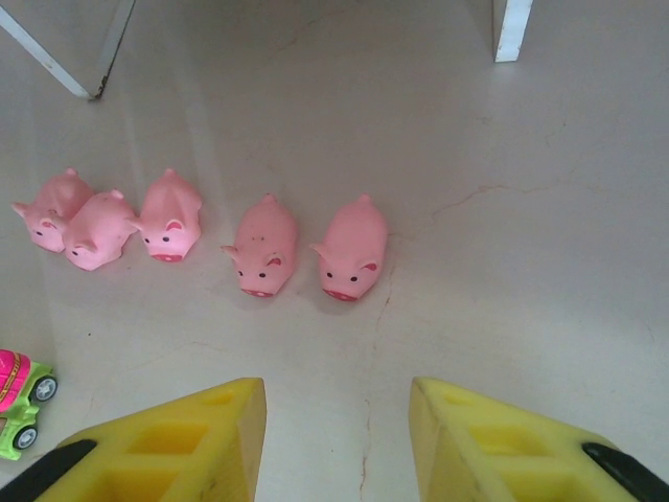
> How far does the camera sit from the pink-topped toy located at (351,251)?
about 187 mm
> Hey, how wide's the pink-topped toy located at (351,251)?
about 42 mm
